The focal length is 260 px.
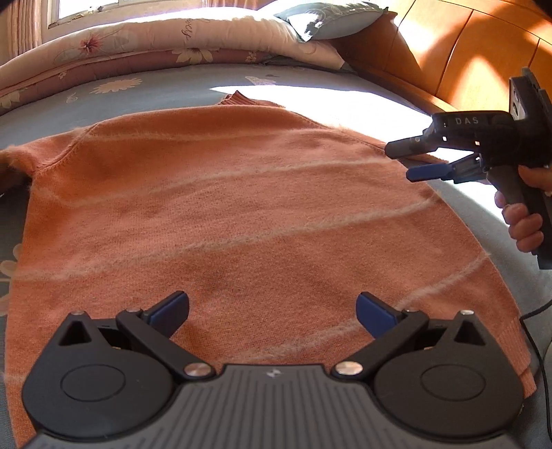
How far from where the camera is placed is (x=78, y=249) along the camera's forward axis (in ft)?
0.55

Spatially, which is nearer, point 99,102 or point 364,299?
point 364,299

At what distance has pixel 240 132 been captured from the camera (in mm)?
320

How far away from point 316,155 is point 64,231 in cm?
28.8

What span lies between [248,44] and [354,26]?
0.43 m

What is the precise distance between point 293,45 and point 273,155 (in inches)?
28.26

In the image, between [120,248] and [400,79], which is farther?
[400,79]

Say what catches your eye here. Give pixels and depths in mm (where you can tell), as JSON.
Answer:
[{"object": "cable", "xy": [538, 352]}, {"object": "rolled quilt", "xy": [165, 37], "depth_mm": 578}, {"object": "pillow", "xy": [328, 19], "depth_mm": 662}, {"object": "grey-blue flowered bedsheet", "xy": [165, 90], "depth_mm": 470}, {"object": "orange sweater", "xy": [241, 214], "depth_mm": 216}, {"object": "wooden headboard", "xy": [448, 45], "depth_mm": 497}]

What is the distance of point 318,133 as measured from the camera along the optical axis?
13.66 inches

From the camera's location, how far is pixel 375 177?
0.29 metres

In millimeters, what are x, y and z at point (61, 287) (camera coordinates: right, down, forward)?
(-158, 41, 141)

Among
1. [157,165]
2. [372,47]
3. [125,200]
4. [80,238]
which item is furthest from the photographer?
[372,47]

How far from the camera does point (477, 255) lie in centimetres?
21.8

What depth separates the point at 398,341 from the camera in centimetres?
7.0

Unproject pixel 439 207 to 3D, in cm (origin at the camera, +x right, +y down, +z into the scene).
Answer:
(19.6, -3.0, 25.8)

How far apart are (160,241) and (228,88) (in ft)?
1.46

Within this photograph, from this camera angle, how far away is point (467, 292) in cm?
19.0

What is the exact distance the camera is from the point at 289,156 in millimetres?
291
